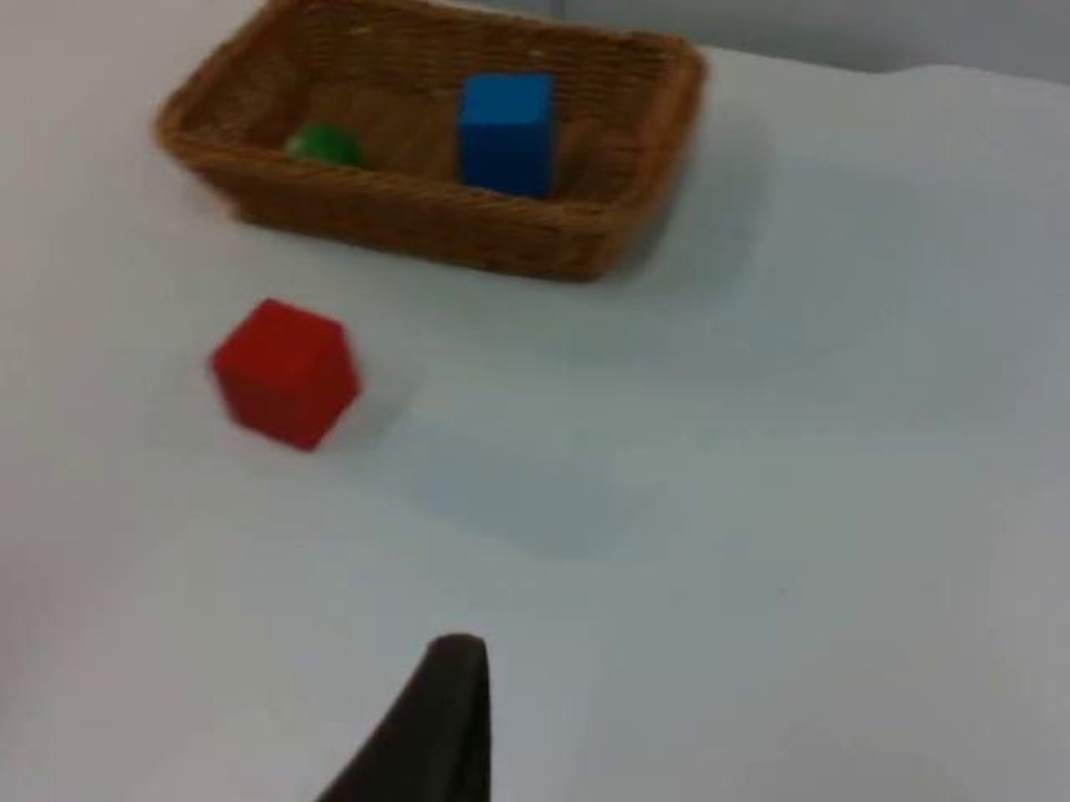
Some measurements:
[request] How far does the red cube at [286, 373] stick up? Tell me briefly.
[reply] It's 4.8 cm tall.
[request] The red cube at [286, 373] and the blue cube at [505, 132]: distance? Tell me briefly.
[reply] Around 18.9 cm.
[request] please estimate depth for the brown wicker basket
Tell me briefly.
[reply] 67.0 cm, roughly.
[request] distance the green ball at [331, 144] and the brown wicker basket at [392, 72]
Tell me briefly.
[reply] Best guess: 12.1 cm.
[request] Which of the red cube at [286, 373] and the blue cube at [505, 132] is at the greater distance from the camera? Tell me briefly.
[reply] The blue cube is the farther one.
